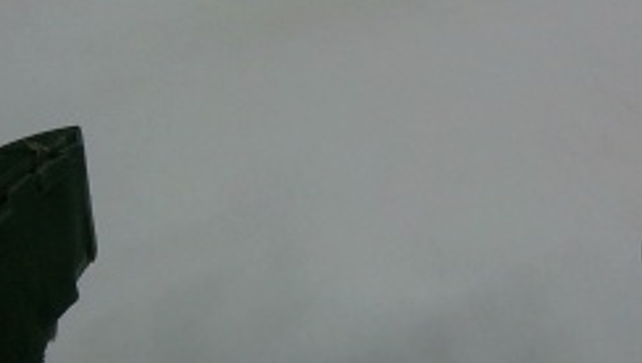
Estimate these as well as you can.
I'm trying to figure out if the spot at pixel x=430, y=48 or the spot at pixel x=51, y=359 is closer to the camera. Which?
The spot at pixel x=51, y=359

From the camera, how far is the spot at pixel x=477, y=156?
23.2 centimeters

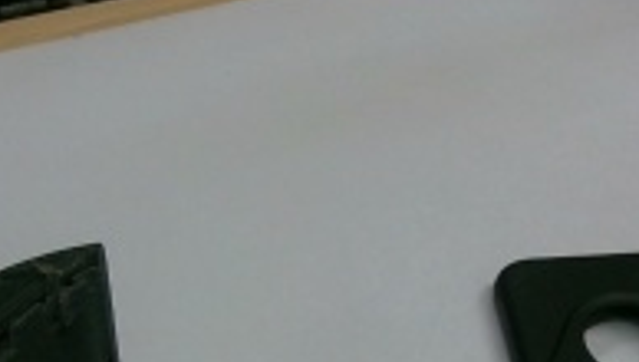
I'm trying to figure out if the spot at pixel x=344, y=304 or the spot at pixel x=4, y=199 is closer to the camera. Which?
The spot at pixel x=344, y=304

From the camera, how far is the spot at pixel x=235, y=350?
21.2 centimeters

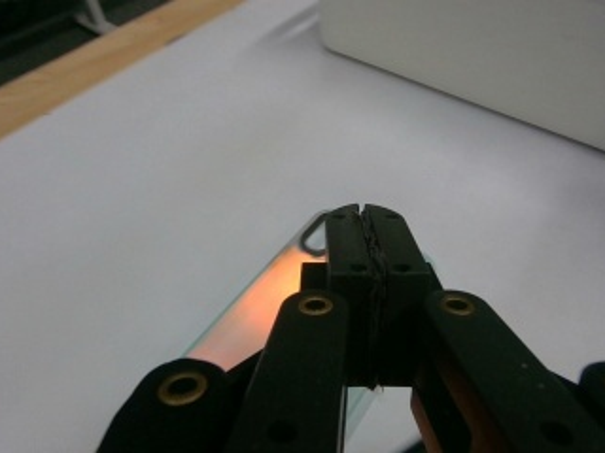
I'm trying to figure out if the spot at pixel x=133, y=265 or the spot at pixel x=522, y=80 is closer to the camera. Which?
The spot at pixel x=133, y=265

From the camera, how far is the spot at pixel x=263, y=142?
28.2 centimeters

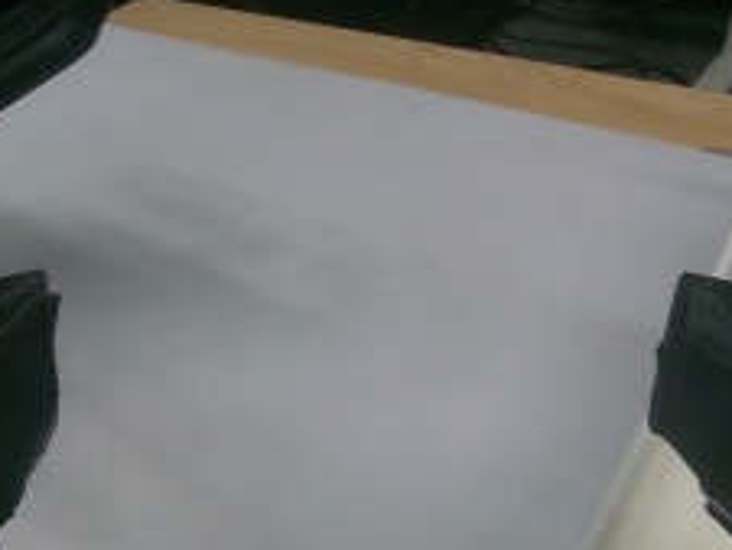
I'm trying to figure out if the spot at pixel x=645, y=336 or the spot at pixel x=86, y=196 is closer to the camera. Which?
The spot at pixel x=645, y=336

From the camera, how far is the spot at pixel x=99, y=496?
25.3 centimeters

